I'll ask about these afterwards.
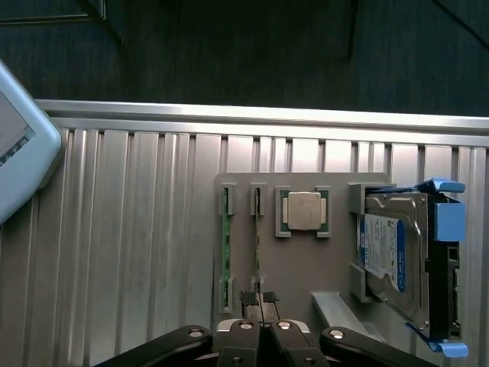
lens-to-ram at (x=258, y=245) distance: 35.2 cm
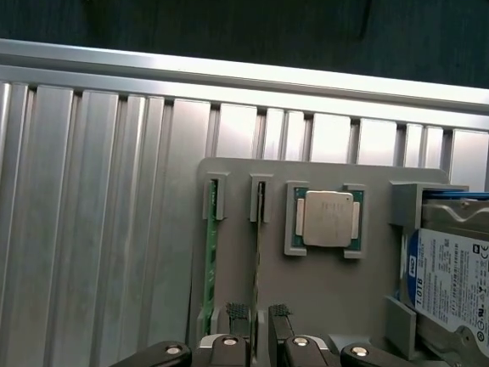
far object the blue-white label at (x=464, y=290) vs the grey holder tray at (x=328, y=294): The grey holder tray
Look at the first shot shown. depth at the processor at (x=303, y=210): 34.5 cm
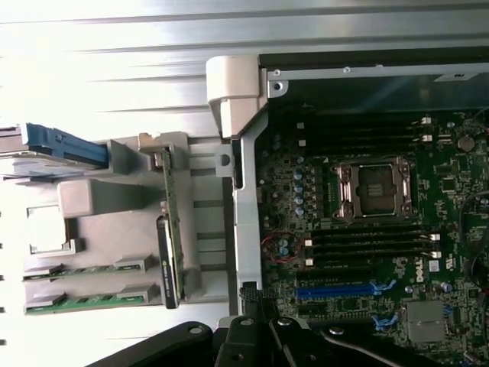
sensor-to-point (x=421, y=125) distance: 34.7 cm
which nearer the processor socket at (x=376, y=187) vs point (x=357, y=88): Point (x=357, y=88)
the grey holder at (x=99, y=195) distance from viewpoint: 24.8 cm
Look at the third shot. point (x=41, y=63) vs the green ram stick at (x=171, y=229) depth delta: 8.8 cm
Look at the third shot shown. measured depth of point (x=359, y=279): 35.4 cm
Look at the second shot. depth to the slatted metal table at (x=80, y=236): 27.7 cm
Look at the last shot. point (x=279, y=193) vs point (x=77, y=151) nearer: Point (x=77, y=151)
